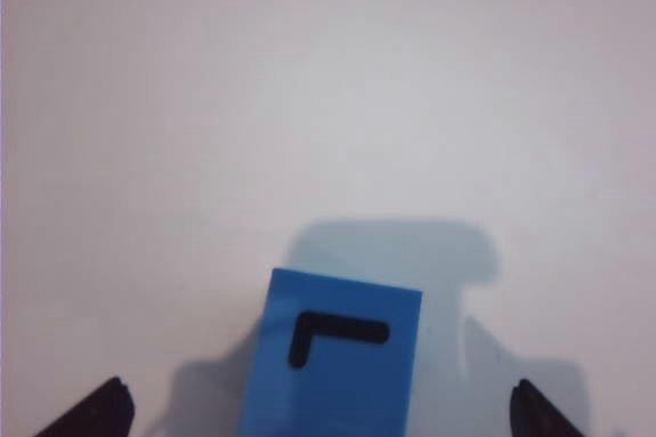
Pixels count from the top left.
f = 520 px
### Is my end effector aligned on the blue block at (x=328, y=389) inside 2 centimeters? Answer yes or no.
No.

### please estimate depth for the blue block at (x=328, y=389)
15.7 centimeters.

